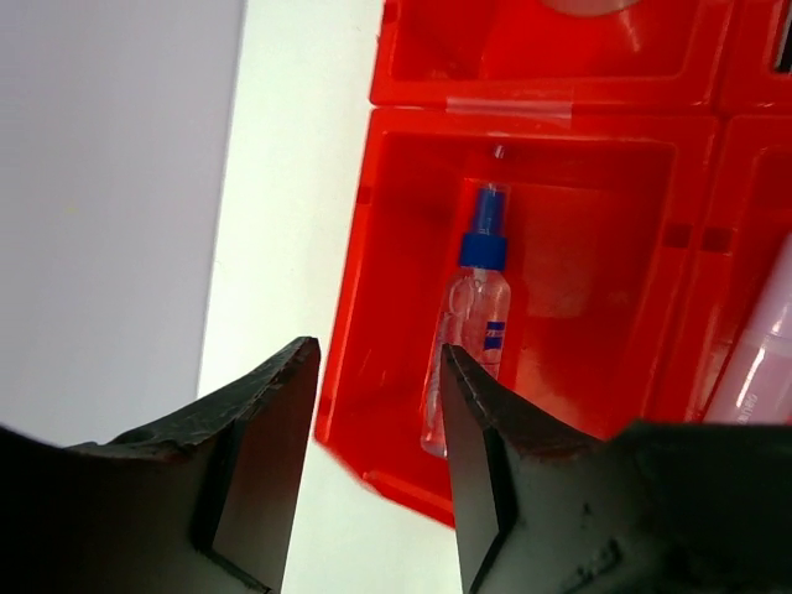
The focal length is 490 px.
1. What's the distance to the pink highlighter from the camera position, in centimetres?
17.8 cm
2. For the next grasp on the pink highlighter, shift left or shift right?
right
